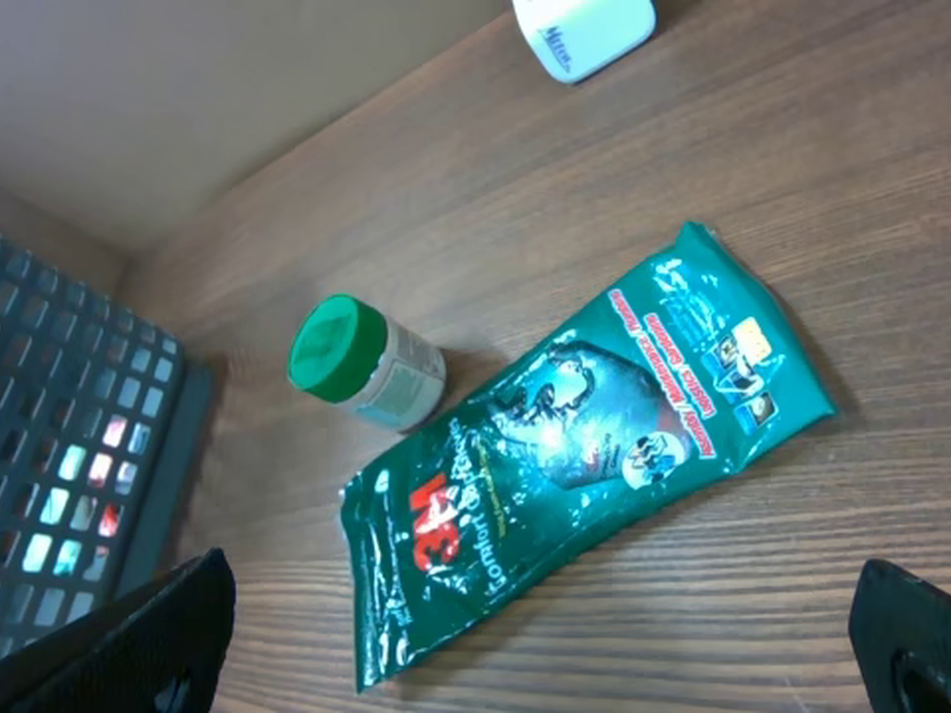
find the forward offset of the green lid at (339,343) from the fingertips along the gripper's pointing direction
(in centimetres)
About 27.6 centimetres.
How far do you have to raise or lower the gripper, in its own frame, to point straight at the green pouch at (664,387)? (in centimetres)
It's 7.7 centimetres down in the gripper's frame.
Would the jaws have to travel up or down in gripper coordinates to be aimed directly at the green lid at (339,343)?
It's down.
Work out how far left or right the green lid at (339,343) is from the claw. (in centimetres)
12.2 centimetres left or so.
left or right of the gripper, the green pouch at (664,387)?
Right for the green pouch at (664,387).
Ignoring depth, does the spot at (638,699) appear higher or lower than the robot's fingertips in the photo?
The spot at (638,699) is lower in the photo.
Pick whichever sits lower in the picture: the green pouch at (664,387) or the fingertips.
In the picture, the fingertips appear lower than the green pouch at (664,387).
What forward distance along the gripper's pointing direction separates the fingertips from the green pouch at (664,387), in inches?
The green pouch at (664,387) is 8.4 inches ahead.
